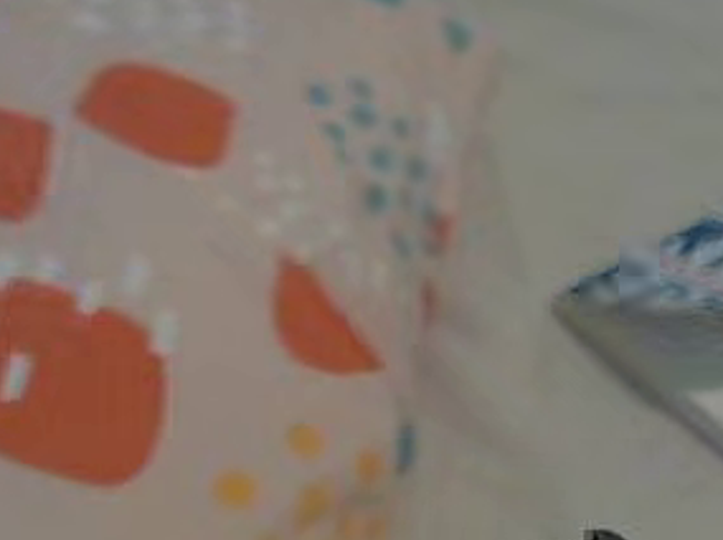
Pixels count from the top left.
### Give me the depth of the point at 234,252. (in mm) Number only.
364

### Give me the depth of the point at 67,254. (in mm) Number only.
333

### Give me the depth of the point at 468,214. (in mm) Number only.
556

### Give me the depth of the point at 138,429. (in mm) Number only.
298

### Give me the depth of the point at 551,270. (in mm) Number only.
515

